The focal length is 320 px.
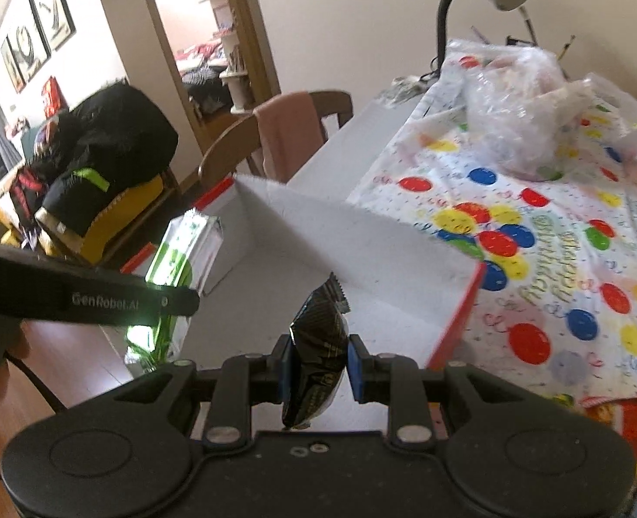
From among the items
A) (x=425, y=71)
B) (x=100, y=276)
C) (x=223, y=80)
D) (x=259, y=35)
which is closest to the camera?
(x=100, y=276)

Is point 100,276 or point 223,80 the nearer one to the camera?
point 100,276

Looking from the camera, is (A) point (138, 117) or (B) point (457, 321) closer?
(B) point (457, 321)

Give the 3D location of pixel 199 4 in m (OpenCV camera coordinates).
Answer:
(-1.178, -2.534, 2.308)

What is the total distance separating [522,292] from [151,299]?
13.59 inches

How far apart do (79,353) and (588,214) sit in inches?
76.10

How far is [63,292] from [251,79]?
2.885 metres

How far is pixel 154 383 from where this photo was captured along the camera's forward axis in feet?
0.250

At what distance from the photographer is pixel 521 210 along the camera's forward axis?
38.6 centimetres

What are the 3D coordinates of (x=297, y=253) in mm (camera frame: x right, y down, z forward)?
(-24, -6, 378)

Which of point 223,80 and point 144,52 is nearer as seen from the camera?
point 144,52

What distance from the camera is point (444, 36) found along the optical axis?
618mm

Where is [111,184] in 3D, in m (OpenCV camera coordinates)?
(-1.063, -0.387, 1.388)

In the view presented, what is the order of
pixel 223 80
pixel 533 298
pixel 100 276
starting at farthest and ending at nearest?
pixel 223 80, pixel 533 298, pixel 100 276

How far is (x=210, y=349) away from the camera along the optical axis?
0.333 metres

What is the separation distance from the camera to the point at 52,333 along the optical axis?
138.6 centimetres

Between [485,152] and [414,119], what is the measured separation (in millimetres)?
188

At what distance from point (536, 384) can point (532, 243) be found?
187mm

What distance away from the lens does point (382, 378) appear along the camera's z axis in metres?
0.096

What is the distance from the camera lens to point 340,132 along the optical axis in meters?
0.617

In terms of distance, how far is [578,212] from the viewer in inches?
14.24

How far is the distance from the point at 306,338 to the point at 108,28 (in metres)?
2.015

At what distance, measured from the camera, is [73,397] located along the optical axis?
109.0cm
